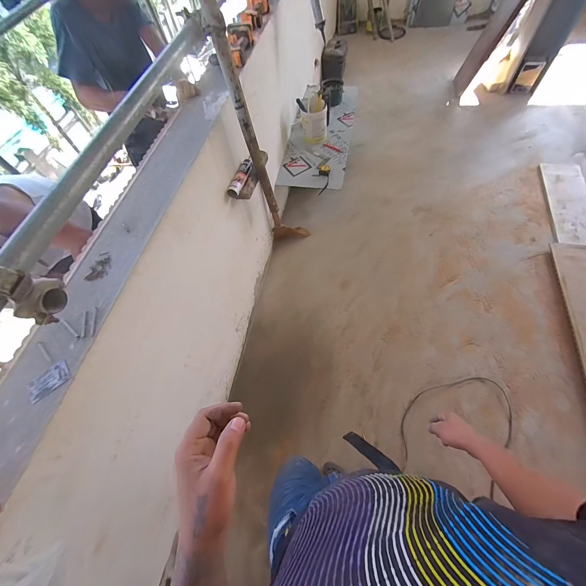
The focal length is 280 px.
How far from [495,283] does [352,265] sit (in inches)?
32.09

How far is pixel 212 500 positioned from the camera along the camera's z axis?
28.6 centimetres

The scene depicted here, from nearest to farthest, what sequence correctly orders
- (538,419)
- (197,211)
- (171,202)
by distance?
(171,202)
(197,211)
(538,419)

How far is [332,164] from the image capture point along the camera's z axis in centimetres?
178.8

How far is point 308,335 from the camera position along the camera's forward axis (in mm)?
1556

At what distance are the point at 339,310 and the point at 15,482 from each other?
55.71 inches

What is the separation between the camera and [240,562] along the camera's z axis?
1140mm

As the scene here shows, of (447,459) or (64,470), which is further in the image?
(447,459)

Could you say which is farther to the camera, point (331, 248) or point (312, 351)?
point (331, 248)

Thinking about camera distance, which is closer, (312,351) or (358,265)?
(312,351)

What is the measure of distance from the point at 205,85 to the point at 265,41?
0.604m

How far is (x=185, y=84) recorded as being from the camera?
42.96 inches

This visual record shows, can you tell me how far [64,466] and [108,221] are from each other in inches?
24.24

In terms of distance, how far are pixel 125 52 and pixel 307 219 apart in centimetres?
125.8

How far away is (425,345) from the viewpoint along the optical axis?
1.509 metres

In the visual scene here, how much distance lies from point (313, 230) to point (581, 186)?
1.787 meters

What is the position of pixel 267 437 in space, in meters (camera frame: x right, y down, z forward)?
(-0.125, 0.713, 1.356)

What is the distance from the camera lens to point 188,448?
310 millimetres

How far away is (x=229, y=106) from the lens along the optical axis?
110.0 cm

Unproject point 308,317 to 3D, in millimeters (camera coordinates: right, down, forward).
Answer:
(94, 145, 1633)

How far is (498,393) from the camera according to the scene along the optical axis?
4.381ft

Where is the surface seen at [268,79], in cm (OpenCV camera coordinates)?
(-13.8, -119.2, 153.4)

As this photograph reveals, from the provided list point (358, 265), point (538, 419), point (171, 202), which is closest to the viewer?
point (171, 202)
